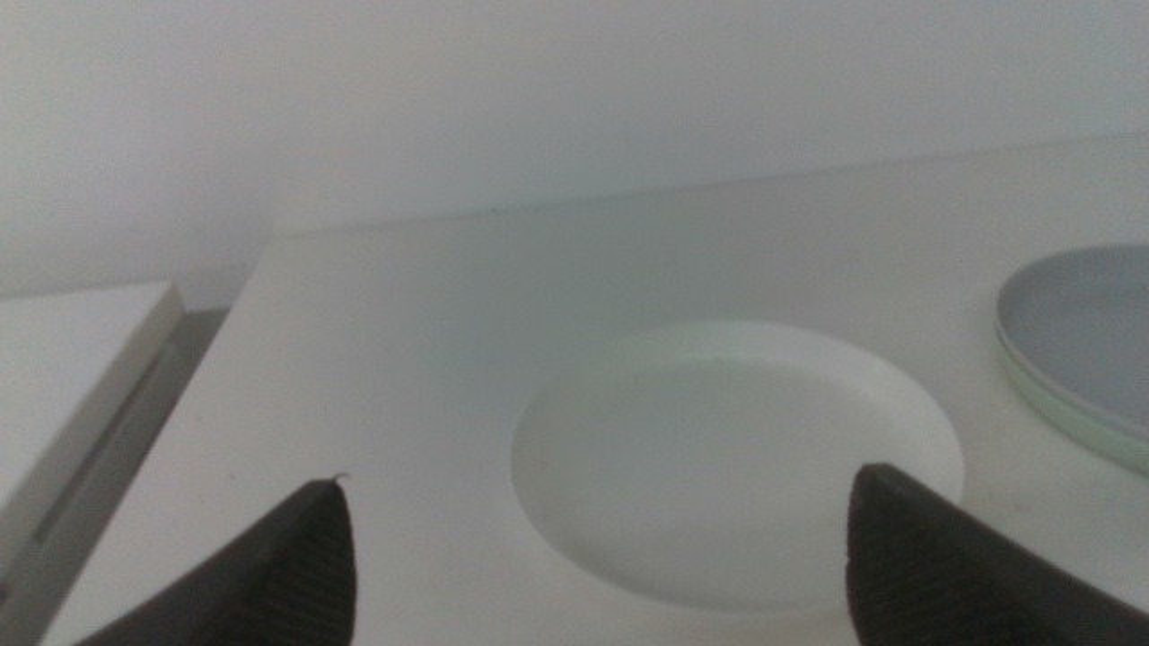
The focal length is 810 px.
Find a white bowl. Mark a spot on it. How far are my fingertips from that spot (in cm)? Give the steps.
Where the fingertips would meet: pixel (608, 522), depth ≈ 11.9 cm
White bowl: pixel (736, 458), depth ≈ 35.2 cm
Ahead = object depth - fingertip depth = 35.2 - 11.9 = 23.3 cm
Right of the fingertips ≈ 6.3 cm
Down from the fingertips ≈ 2.8 cm
Straight-line distance = sqrt(ahead^2 + right^2 + down^2) = sqrt(23.3^2 + 6.3^2 + 2.8^2) = 24.3 cm
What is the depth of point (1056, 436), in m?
0.347
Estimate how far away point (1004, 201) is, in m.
0.542
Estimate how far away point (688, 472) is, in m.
0.347
